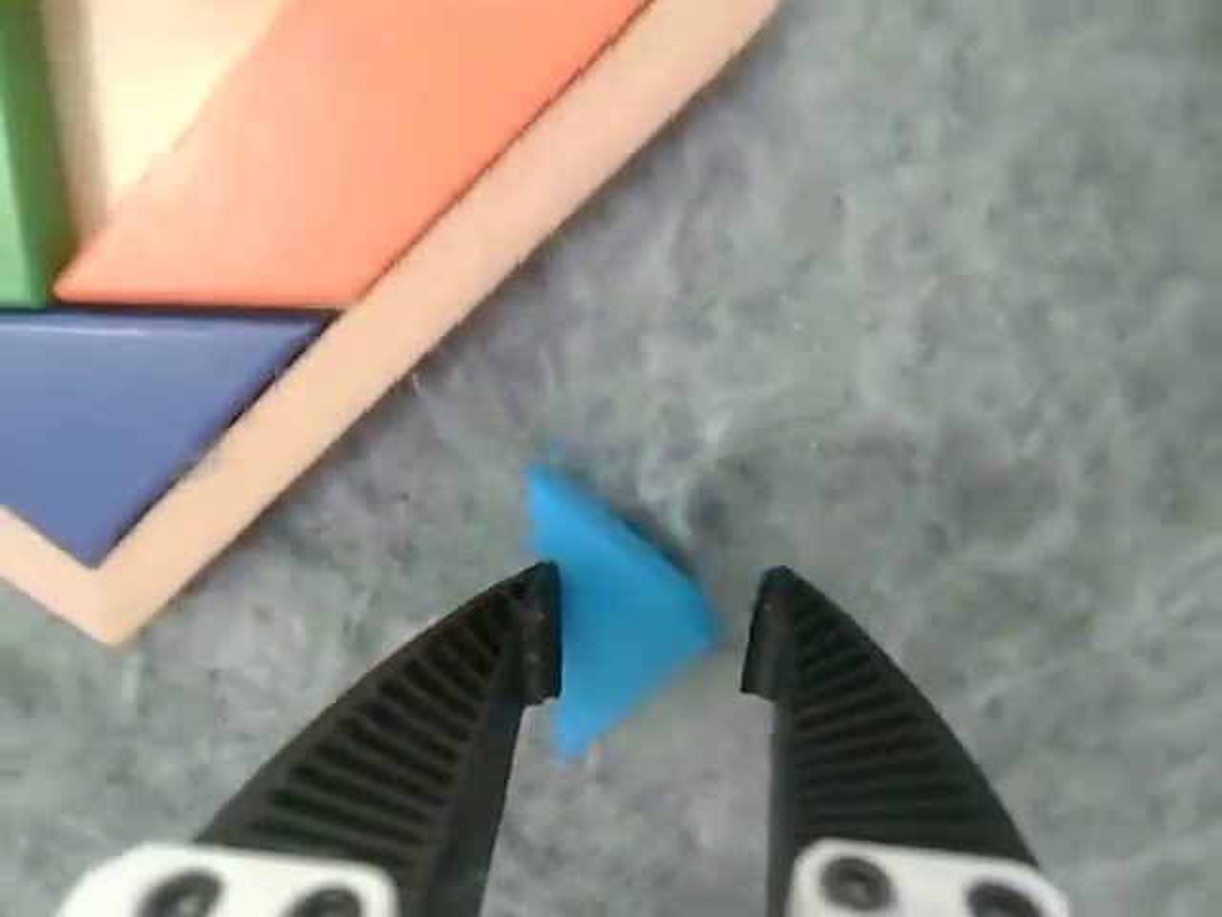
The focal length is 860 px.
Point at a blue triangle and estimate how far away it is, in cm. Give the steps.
Pixel: (611, 623)
Endpoints: (561, 608), (700, 590)
Apparent size = √((700 − 561)² + (608 − 590)²) = 140 px
Physical size ≈ 2.0 cm
Distance from the camera = focal length × physical size ÷ apparent size = 860 × 2.0 ÷ 140 = 12.3 cm
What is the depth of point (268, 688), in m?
0.135
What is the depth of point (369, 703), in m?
0.095
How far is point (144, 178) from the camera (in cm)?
9.6
